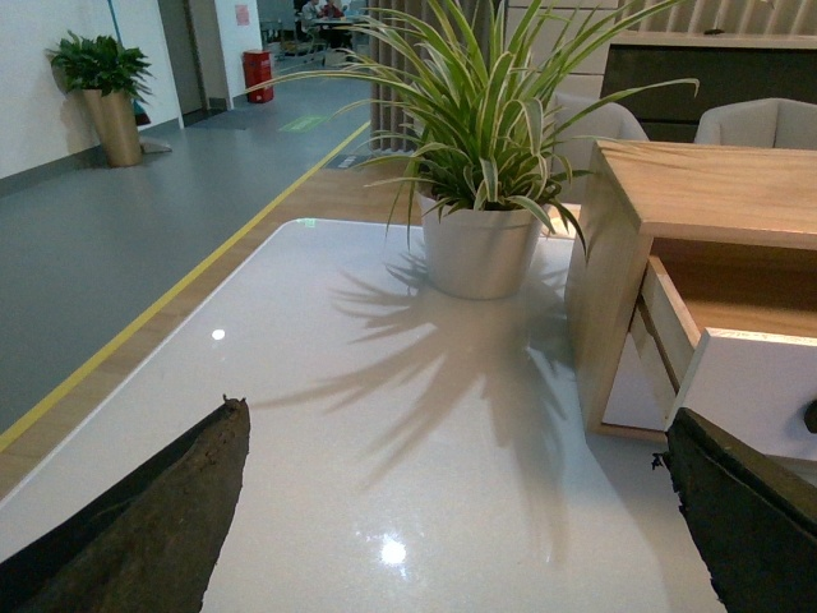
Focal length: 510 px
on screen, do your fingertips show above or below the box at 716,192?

below

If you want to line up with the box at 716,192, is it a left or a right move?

right

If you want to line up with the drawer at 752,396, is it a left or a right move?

right

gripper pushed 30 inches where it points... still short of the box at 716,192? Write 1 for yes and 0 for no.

0

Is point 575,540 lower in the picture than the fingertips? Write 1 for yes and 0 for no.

1

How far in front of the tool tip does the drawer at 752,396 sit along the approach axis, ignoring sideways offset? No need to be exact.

13 centimetres

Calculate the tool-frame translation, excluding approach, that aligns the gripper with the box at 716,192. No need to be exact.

24 centimetres right, 5 centimetres down

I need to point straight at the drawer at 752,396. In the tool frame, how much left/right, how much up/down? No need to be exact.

18 centimetres right, 10 centimetres down

